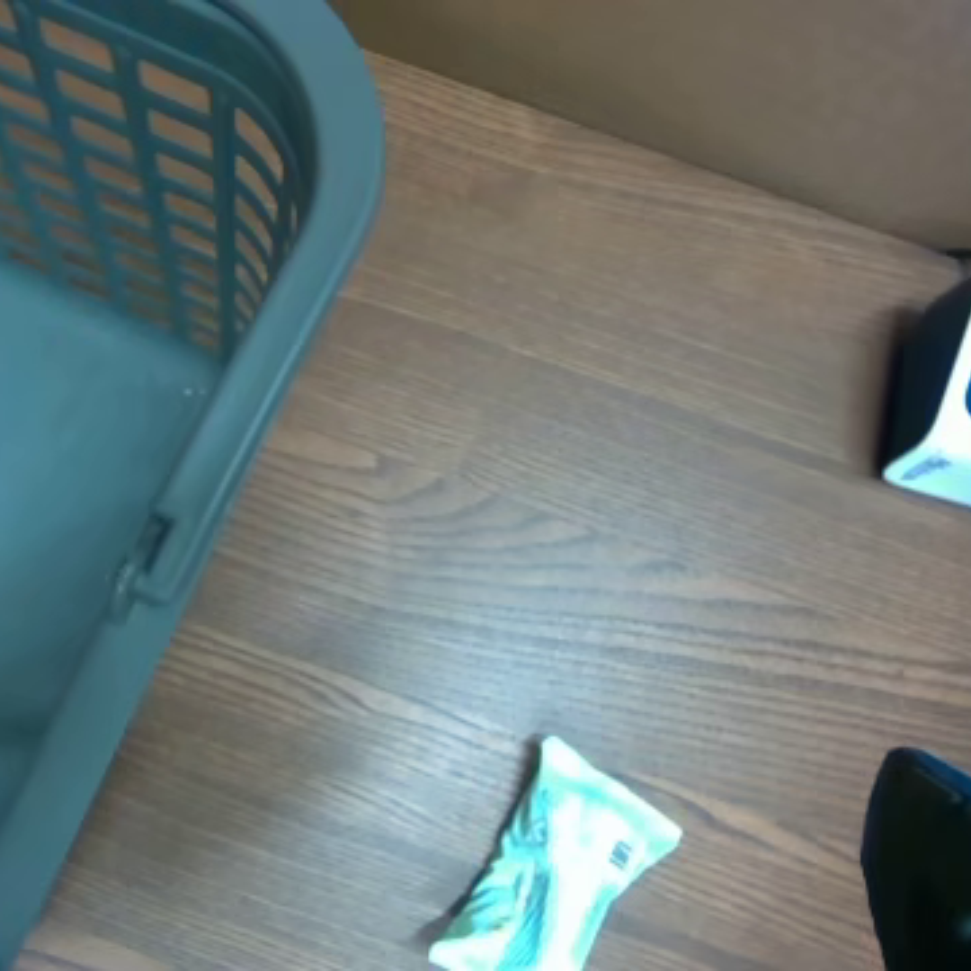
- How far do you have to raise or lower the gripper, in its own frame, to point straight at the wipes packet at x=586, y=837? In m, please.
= 0.277 down
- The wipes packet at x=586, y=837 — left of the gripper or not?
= No.
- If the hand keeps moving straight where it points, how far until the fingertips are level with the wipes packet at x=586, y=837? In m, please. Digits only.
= 0.246
